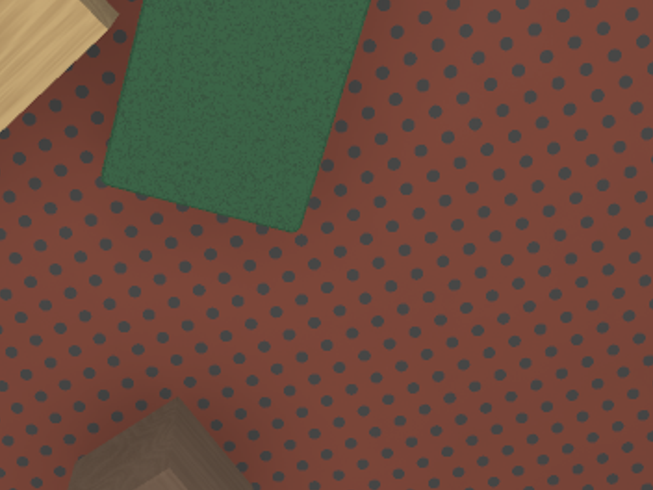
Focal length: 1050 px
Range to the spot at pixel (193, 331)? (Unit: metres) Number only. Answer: 0.38
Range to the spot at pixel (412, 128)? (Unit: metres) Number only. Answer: 0.36
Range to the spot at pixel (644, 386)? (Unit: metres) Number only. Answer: 0.40
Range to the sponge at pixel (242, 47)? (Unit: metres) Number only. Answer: 0.32
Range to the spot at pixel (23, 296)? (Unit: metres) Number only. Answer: 0.37
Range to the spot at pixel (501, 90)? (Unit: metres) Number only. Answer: 0.36
